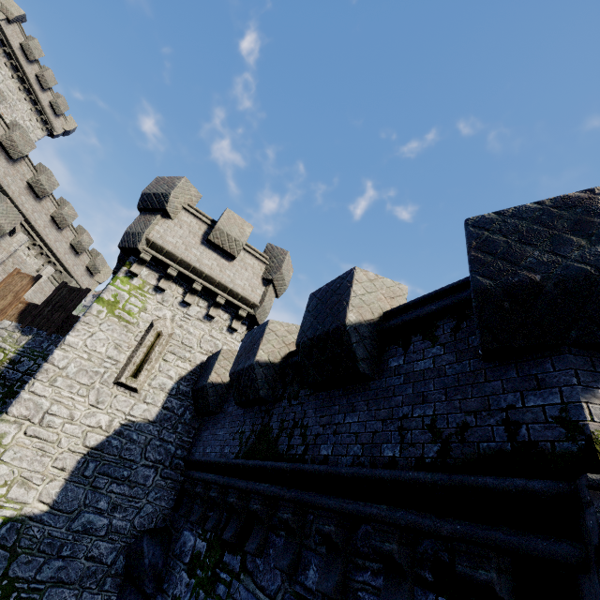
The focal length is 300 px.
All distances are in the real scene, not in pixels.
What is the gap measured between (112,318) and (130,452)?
403 cm

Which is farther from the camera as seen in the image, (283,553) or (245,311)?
(245,311)

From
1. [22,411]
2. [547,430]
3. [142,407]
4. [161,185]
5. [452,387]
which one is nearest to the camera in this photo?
[547,430]

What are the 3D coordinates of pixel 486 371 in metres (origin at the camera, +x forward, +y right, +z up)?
(3.23, 2.01, -0.77)

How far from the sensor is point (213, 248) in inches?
475

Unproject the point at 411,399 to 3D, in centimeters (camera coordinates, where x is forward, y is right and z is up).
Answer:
(380, 141, -127)

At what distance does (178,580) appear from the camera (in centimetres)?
684

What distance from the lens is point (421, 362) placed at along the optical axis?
398 centimetres

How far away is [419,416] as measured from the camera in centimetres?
359

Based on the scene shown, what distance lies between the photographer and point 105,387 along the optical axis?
344 inches

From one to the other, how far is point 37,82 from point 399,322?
1801 inches

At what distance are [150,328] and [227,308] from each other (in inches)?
117

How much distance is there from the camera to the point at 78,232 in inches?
1056

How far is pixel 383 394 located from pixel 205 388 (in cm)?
634

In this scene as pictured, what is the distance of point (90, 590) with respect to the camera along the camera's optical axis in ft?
23.4

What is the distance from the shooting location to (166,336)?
10.1 m

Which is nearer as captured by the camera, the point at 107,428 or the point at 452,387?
the point at 452,387

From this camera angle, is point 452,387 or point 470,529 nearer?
point 470,529

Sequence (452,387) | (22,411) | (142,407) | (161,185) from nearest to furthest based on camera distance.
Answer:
(452,387) < (22,411) < (142,407) < (161,185)

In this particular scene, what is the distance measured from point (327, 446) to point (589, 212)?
434cm

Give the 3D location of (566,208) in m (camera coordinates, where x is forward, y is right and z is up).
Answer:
(3.34, 2.97, 1.02)

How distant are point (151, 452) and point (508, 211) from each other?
10.3 metres

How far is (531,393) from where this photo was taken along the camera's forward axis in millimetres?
2793
